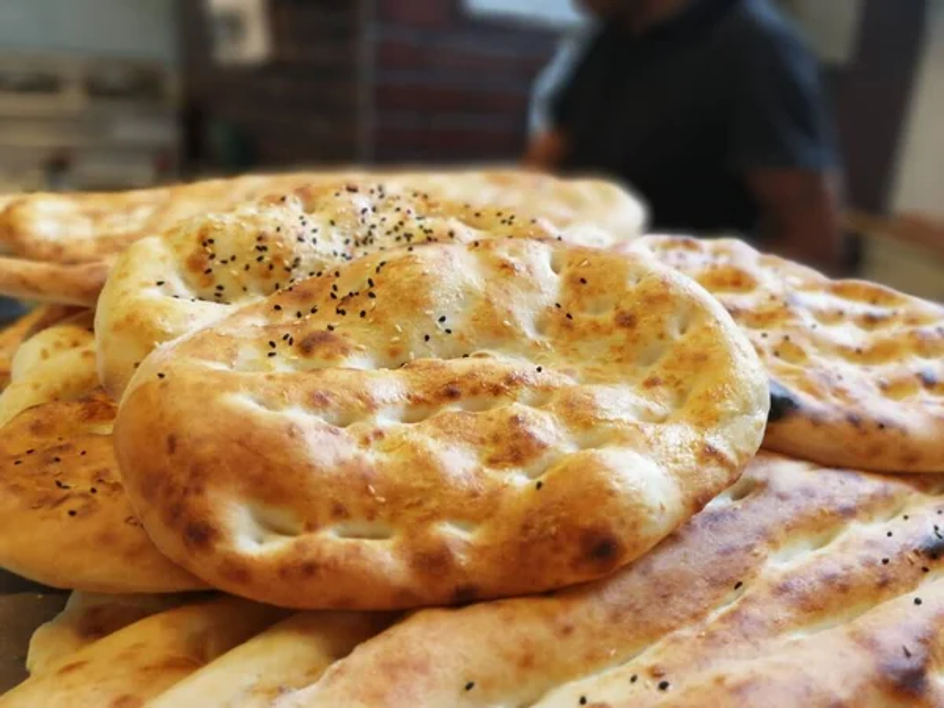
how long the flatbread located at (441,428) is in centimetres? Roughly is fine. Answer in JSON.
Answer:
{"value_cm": 26}
